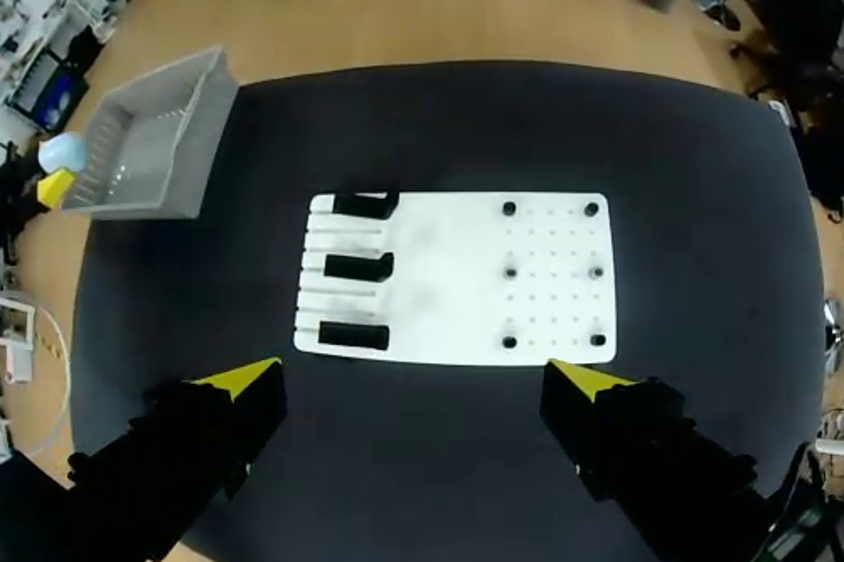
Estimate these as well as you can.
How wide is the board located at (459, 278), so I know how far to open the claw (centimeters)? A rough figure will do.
roughly 16 centimeters

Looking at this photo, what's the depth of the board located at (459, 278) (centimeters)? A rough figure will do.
The board located at (459, 278) sits about 32 centimeters away.

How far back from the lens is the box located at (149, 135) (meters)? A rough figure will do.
I'd say 0.46 meters.

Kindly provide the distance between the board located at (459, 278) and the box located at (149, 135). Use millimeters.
That's roughly 574 millimeters.

